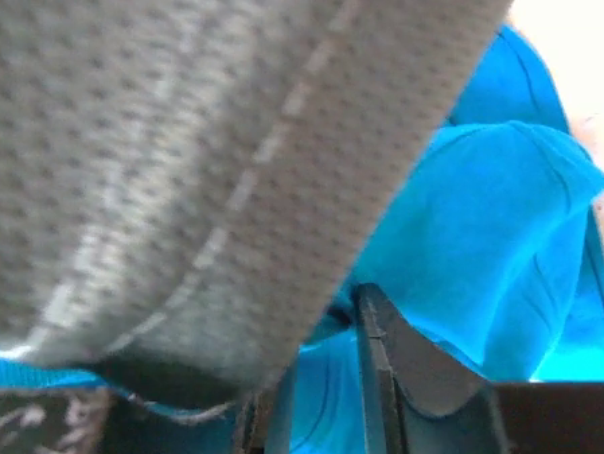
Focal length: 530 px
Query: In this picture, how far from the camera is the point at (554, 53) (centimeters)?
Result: 30.9 centimeters.
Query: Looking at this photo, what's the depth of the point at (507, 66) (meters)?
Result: 0.331 meters.
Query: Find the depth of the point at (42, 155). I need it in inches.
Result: 2.0 inches.
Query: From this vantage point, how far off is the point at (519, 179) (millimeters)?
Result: 193 millimeters.
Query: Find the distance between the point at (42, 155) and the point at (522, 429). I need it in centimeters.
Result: 4.7 centimeters.
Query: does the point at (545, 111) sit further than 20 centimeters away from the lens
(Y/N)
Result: Y.
